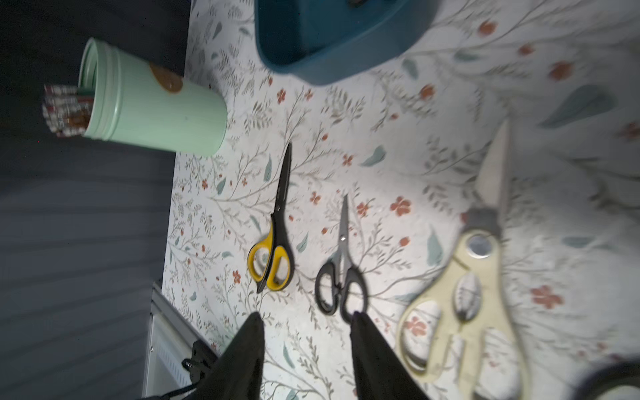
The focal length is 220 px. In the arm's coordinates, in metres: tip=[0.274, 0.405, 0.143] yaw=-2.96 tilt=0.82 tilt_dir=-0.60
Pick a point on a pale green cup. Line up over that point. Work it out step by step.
Pale green cup: at (154, 110)
Where the gripper would land: (400, 267)
Gap right in the image ≈ -0.264 m
Gap up in the image ≈ 0.164 m
Image right, in the arm's axes = (cos(yaw), sin(yaw)) = (cos(-2.96), sin(-2.96)) = (-0.984, -0.181)
Image up, in the arm's axes = (-sin(yaw), cos(yaw)) = (0.181, -0.984)
Move = gap right × image right + gap up × image up = -0.264 × (-0.984, -0.181) + 0.164 × (0.181, -0.984) = (0.289, -0.114) m
Goal = tip + move = (0.274, 0.405) + (0.289, -0.114) = (0.563, 0.291) m
Distance to move = √(0.289² + (-0.114)²) = 0.311 m
Lined up before moving (within 0.02 m)? 0.311 ≥ 0.02, so no
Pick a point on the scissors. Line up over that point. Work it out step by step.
Scissors: at (330, 270)
Where the gripper would land: (400, 267)
Gap right in the image ≈ -0.069 m
Gap up in the image ≈ -0.011 m
Image right, in the arm's axes = (cos(yaw), sin(yaw)) = (cos(-2.96), sin(-2.96)) = (-0.984, -0.181)
Image up, in the arm's axes = (-sin(yaw), cos(yaw)) = (0.181, -0.984)
Move = gap right × image right + gap up × image up = -0.069 × (-0.984, -0.181) + (-0.011) × (0.181, -0.984) = (0.066, 0.023) m
Goal = tip + move = (0.274, 0.405) + (0.066, 0.023) = (0.340, 0.428) m
Distance to move = √(0.066² + 0.023²) = 0.070 m
Lined up before moving (within 0.02 m)? 0.070 ≥ 0.02, so no
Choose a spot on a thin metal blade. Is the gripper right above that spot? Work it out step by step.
Thin metal blade: at (492, 181)
Where the gripper would land: (400, 267)
Gap right in the image ≈ 0.066 m
Gap up in the image ≈ 0.066 m
Image right, in the arm's axes = (cos(yaw), sin(yaw)) = (cos(-2.96), sin(-2.96)) = (-0.984, -0.181)
Image up, in the arm's axes = (-sin(yaw), cos(yaw)) = (0.181, -0.984)
Move = gap right × image right + gap up × image up = 0.066 × (-0.984, -0.181) + 0.066 × (0.181, -0.984) = (-0.053, -0.077) m
Goal = tip + move = (0.274, 0.405) + (-0.053, -0.077) = (0.221, 0.328) m
Distance to move = √((-0.053)² + (-0.077)²) = 0.093 m
Lined up (within 0.02 m)? 0.093 ≥ 0.02, so no
